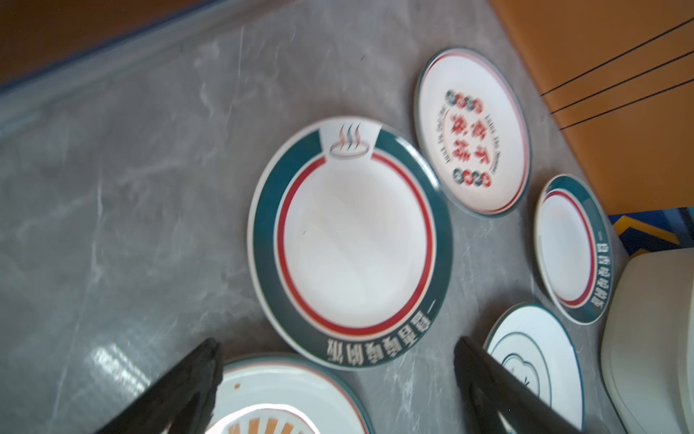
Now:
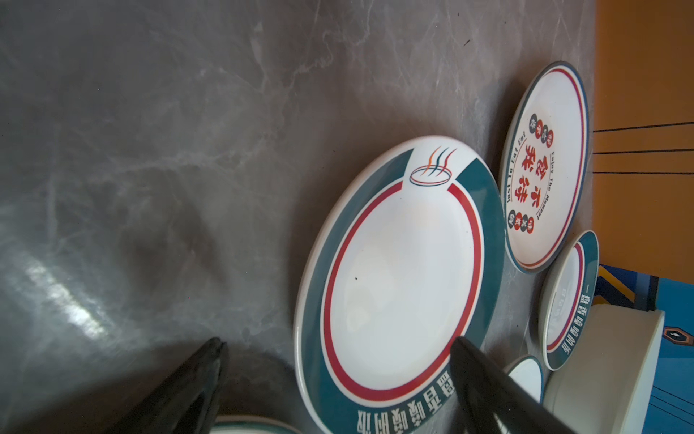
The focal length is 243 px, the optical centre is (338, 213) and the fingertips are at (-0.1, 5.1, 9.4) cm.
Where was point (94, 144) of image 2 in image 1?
[118, 163]
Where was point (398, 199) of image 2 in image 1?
[326, 171]
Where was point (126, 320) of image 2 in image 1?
[141, 263]
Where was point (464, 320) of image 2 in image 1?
[428, 267]
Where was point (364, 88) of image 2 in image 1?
[283, 103]
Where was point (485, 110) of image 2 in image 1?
[396, 97]
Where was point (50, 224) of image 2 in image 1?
[98, 208]
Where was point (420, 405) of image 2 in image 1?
[396, 340]
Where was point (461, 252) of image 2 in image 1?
[406, 209]
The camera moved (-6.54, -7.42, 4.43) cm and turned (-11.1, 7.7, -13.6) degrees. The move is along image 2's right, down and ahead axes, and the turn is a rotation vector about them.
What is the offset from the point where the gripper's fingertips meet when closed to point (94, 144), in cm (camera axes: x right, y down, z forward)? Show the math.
In image 1: (118, 163)
Lens distortion: small
With the camera's turn undone = (118, 163) rotated by (11.1, -7.7, 13.6) degrees = (54, 30)
Shift in y = 30 − 144 = -114 px
Pixels from centre = 30 − 213 = -183 px
Depth = (focal length × move down − pixels from centre × move ahead) / shift = (243 × (-7.42) − (-183) × 4.43) / (-114) = (-1803.06 − (-810.69)) / (-114) = -992.37 / (-114) = 8.7 cm
Right of the camera ≈ -8.7 cm
Down from the camera ≈ -2.3 cm
Offset = (right, down, depth) − fingertips = (-8.7, -2.3, 8.7) − (-0.1, 5.1, 9.4) = (-8.6, -7.4, -0.7) cm
If I closed now, would that point be between the fingertips? no
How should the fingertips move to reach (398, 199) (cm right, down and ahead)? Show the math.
In image 1: (326, 171)
Lens distortion: small
With the camera's turn undone = (326, 171) rotated by (11.1, -7.7, 13.6) degrees = (308, 114)
Shift in x = 308 − 398 = -90 px
Pixels from centre = 308 − 338 = -30 px
Depth = (focal length × move right − pixels from centre × move ahead) / shift = (243 × (-6.54) − (-30) × 4.43) / (-90) = (-1589.22 − (-132.9)) / (-90) = -1456.32 / (-90) = 16.2 cm
Right of the camera = (x − centre x) × depth / focal length = (398 − 338) × 16.2 / 243 = 4.0 cm
Down from the camera = (y − centre y) × depth / focal length = (199 − 213) × 16.2 / 243 = -0.9 cm
Offset = (right, down, depth) − fingertips = (4.0, -0.9, 16.2) − (-0.1, 5.1, 9.4) = (4.1, -6.0, 6.8) cm
If I closed now, would that point be between the fingertips? no
